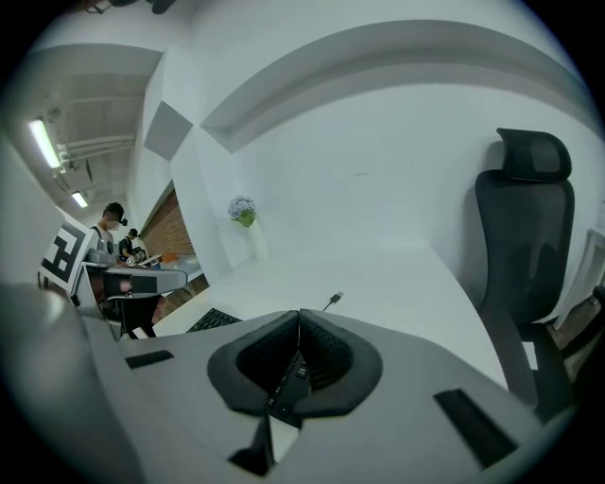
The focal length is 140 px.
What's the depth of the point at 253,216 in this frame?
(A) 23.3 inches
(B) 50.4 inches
A

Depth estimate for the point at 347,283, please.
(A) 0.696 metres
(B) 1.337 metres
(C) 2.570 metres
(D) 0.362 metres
D

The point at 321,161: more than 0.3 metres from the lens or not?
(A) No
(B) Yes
B

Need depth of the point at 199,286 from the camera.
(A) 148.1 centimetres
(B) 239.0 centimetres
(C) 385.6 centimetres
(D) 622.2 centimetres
A

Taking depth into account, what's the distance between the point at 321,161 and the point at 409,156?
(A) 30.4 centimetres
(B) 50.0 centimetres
A

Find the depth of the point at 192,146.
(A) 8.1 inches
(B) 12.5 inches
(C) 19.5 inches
C

